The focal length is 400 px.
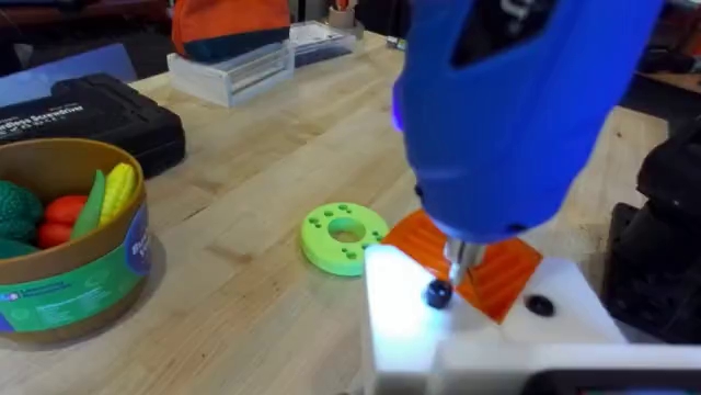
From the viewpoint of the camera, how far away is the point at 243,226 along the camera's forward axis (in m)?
0.41

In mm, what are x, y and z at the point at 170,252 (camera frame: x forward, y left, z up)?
(368, 163, -47)

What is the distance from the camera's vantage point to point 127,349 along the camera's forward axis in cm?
29.1

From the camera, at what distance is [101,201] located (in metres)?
0.28

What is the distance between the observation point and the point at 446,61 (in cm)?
9.5

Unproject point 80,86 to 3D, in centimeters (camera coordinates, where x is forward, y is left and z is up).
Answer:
(47.4, 31.7, 13.7)

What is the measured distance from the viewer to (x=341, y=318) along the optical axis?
1.094ft

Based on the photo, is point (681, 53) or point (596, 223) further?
point (681, 53)

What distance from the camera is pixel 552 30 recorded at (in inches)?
3.20

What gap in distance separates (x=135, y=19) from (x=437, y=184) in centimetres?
390.2

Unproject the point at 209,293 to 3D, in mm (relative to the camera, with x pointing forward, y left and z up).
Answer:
(338, 117, -78)

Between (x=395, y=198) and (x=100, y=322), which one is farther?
(x=395, y=198)

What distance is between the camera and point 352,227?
410 millimetres

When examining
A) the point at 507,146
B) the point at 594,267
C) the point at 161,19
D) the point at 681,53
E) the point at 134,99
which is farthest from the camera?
the point at 161,19

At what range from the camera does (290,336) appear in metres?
0.32

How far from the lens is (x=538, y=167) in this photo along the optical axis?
100mm

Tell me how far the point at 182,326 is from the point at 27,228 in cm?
12.8

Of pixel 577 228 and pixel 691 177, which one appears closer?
pixel 691 177

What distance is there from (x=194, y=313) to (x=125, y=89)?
308mm

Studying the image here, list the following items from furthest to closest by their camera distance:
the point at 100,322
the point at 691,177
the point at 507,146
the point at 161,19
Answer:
the point at 161,19 → the point at 691,177 → the point at 100,322 → the point at 507,146

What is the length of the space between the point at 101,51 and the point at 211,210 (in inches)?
52.31

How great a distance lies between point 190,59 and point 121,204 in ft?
1.24
